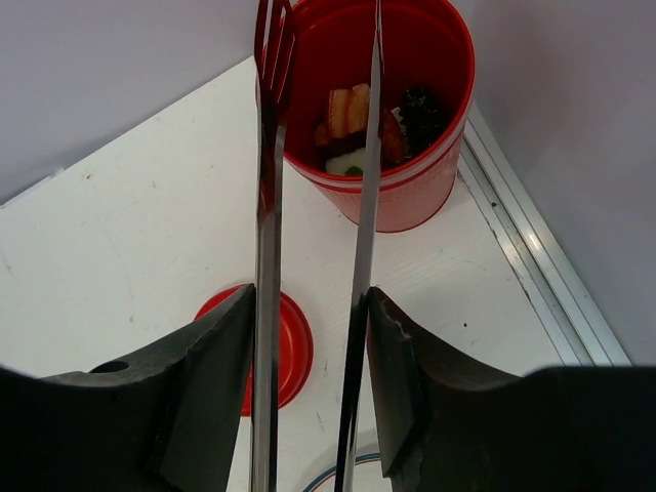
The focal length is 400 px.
Operator: Which sideways direction, as seen in the image, moves the gripper toward the red lid at (297, 351)?
Robot: left
Operator: For the food at (340, 135) to reach the location of the red lid at (297, 351), what distances along the camera's left/right, up/down and forward/back are needed? Give it in cm.
Robot: 3.3 to the left; 16.1 down; 3.7 forward
